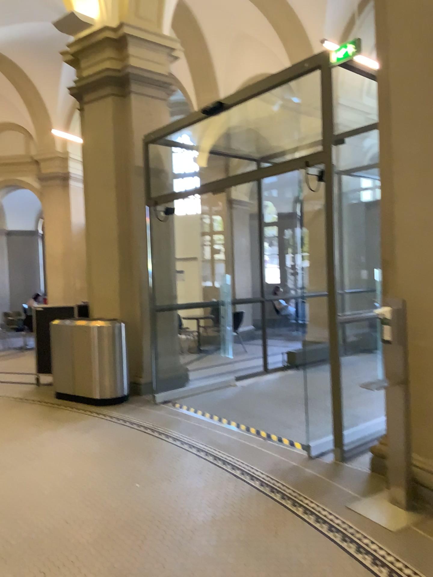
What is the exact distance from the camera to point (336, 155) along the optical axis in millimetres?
3803

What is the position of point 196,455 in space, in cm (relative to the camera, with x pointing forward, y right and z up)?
(418, -17, -151)

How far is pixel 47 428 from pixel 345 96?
419 cm

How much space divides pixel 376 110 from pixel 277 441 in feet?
9.70

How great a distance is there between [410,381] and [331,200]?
152 cm

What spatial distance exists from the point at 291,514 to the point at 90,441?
2.21m

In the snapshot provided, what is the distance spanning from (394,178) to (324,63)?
1.21 metres

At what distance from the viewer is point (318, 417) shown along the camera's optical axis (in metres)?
4.99

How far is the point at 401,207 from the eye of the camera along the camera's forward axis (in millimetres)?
3279

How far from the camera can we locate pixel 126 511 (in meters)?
3.19

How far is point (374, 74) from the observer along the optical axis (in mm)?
3697

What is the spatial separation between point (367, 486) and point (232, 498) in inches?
38.1

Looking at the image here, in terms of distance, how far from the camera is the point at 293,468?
3816 mm

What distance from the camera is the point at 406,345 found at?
3059mm

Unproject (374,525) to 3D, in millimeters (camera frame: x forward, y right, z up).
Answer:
(2889, 955, -1462)

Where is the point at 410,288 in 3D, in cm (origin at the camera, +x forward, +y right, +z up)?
(325, 132, -4)

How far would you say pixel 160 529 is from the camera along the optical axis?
9.66 ft

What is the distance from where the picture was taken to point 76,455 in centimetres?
421
